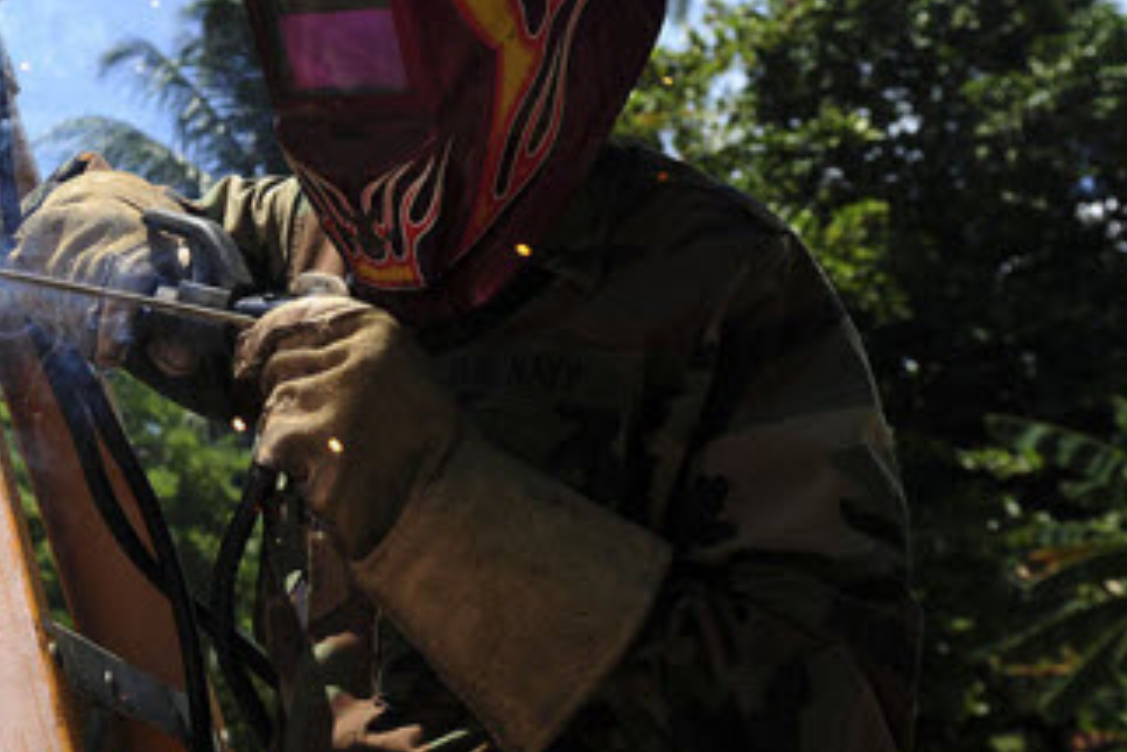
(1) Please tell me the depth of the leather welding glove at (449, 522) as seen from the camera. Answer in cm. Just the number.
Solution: 108
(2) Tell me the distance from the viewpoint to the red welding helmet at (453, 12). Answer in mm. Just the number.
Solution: 1176
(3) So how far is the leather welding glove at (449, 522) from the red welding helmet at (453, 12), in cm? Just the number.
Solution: 29
